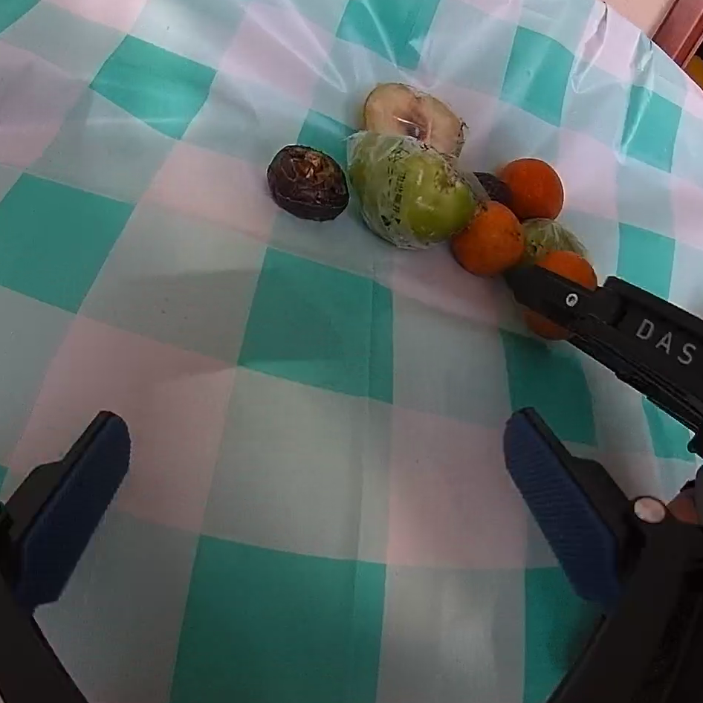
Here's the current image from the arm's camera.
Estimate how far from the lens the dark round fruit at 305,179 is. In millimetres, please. Around 199 millimetres.
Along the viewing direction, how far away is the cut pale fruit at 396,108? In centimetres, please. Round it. Around 25 centimetres.
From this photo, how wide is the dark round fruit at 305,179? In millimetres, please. Around 39 millimetres.
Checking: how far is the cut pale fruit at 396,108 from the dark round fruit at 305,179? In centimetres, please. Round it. Around 9 centimetres.
